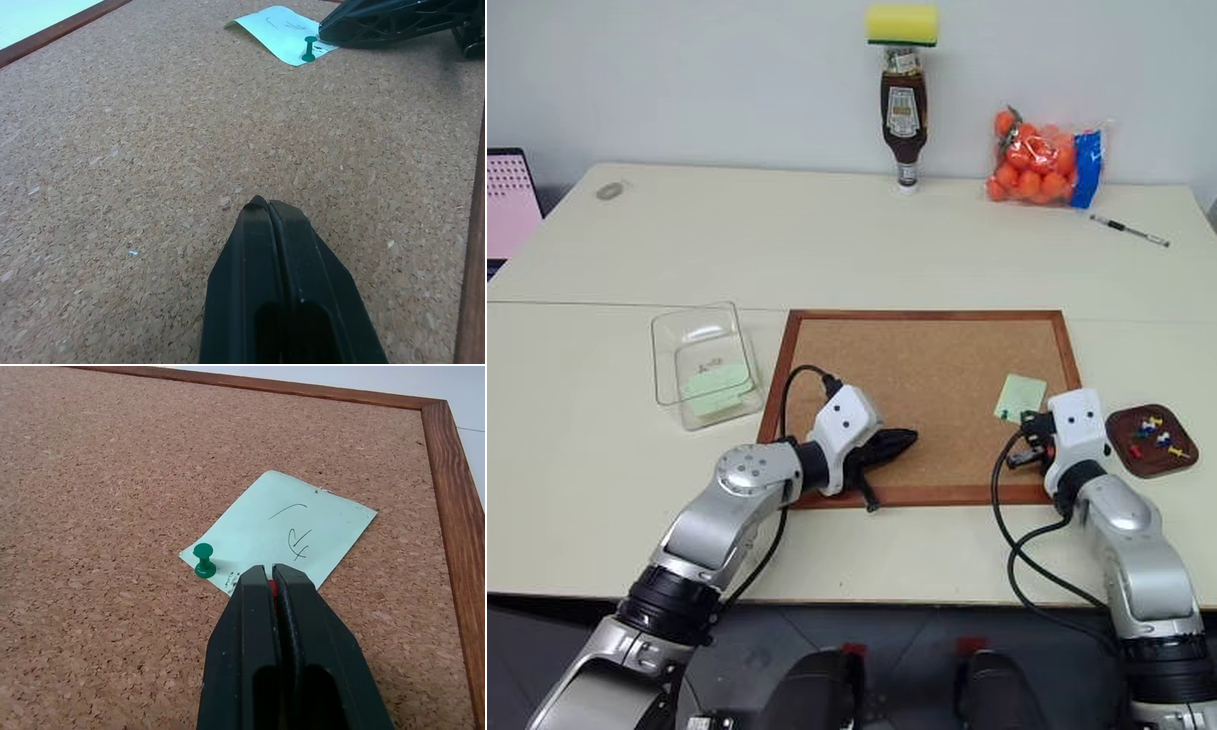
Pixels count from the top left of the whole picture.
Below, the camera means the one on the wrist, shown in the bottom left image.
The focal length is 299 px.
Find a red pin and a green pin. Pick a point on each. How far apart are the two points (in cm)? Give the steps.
Red pin: pixel (272, 586), depth ≈ 9.0 cm
Green pin: pixel (202, 559), depth ≈ 10.4 cm
Offset across the image ≈ 2.4 cm
Depth offset = 10.4 − 9.0 = 1.4 cm
Distance = √(offset across the image² + depth offset²) = √(2.4² + 1.4²) = 2.8 cm
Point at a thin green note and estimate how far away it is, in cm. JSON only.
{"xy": [285, 534], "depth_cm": 12.1}
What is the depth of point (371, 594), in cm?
10.4
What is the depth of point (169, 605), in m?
0.102
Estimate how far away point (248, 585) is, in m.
0.085
